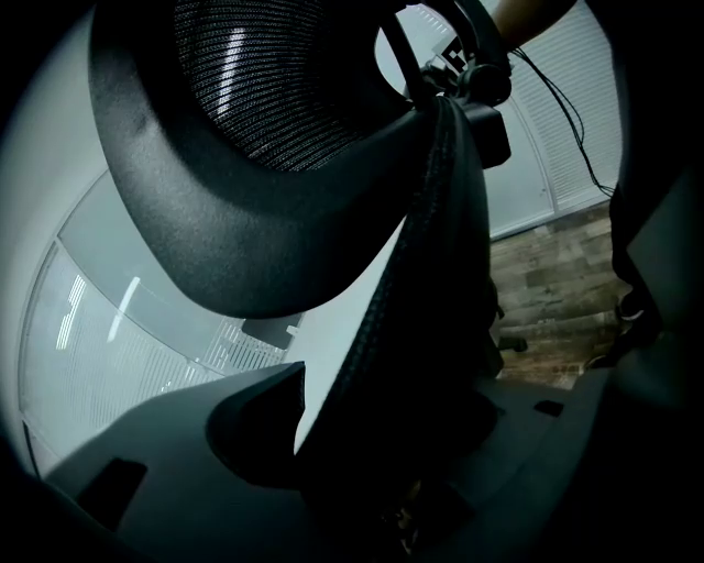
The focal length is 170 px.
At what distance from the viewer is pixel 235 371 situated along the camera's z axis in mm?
655

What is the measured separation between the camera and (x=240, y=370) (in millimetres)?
668

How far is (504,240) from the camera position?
90.1 centimetres
